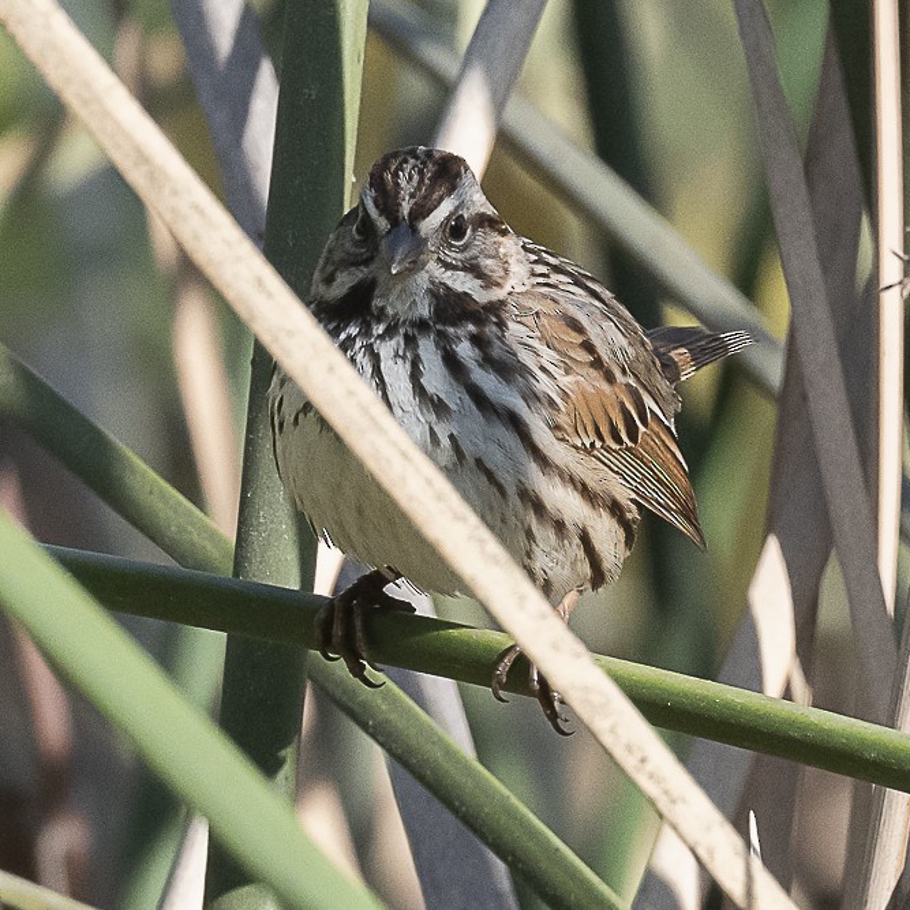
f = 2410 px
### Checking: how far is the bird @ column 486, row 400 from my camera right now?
39.5 cm.

